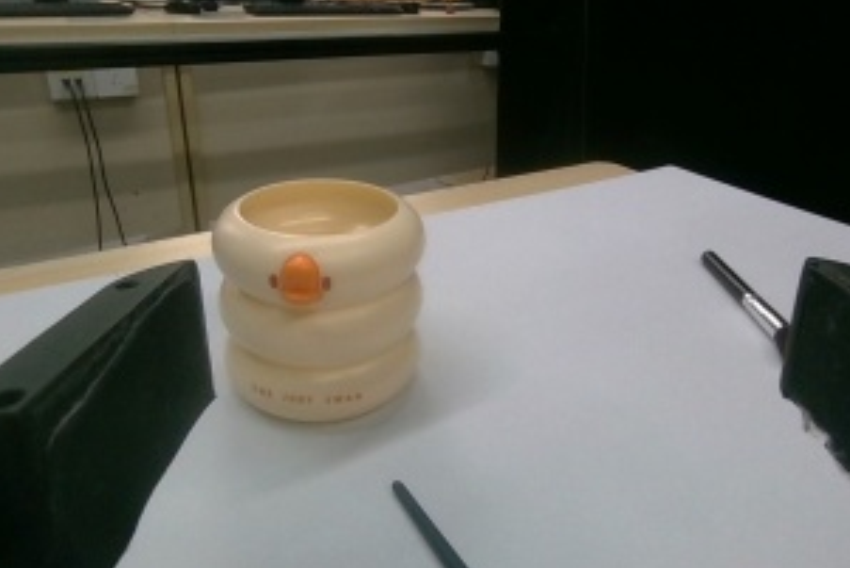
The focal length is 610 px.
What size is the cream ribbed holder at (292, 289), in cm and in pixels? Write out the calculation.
Actual size ≈ 12.8 cm
Edge pixels: (317, 179), (317, 419)
Size in the image = 419 - 179 = 240 px
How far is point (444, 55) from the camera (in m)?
1.85
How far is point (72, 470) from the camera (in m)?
0.06
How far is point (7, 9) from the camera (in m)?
1.38
